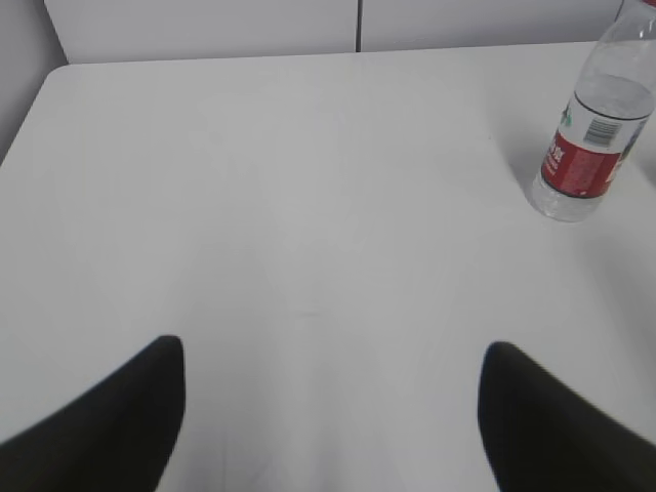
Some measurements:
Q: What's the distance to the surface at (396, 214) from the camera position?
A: 50.7 cm
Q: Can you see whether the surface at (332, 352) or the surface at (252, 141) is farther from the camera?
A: the surface at (252, 141)
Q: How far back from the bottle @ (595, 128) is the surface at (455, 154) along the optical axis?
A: 15.3 cm
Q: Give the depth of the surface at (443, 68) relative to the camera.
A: 70.5 cm
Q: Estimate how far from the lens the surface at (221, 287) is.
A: 44.6 cm
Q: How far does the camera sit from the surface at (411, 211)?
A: 51.0 cm
